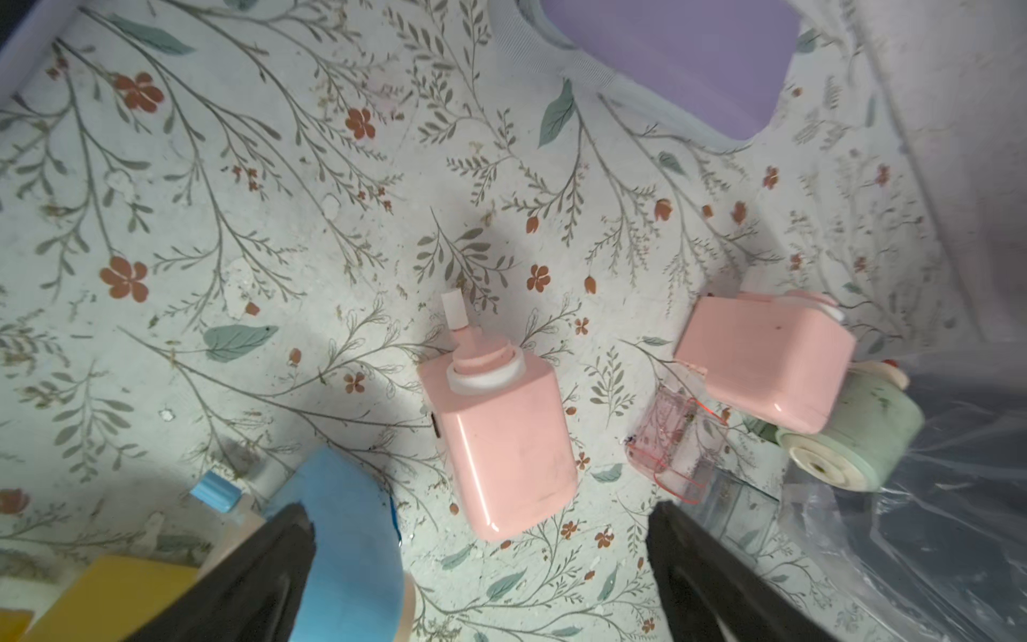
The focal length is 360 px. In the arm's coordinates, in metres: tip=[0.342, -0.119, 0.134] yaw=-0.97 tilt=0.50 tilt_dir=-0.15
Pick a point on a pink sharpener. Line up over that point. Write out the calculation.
Pink sharpener: at (499, 439)
Going straight down, the gripper lands at: (445, 441)
Gap right in the image ≈ 0.021 m
Gap up in the image ≈ -0.001 m
Image right, in the arm's axes = (cos(yaw), sin(yaw)) = (cos(-0.97), sin(-0.97)) = (0.565, -0.825)
Image up, in the arm's axes = (-sin(yaw), cos(yaw)) = (0.825, 0.565)
Move = gap right * image right + gap up * image up = 0.021 * (0.565, -0.825) + (-0.001) * (0.825, 0.565) = (0.011, -0.018) m
Target = tip + move = (0.342, -0.119) + (0.011, -0.018) = (0.353, -0.137) m
Distance to move = sqrt(0.011^2 + (-0.018)^2) = 0.021 m
Lined up already (within 0.02 m)? 0.021 >= 0.02, so no
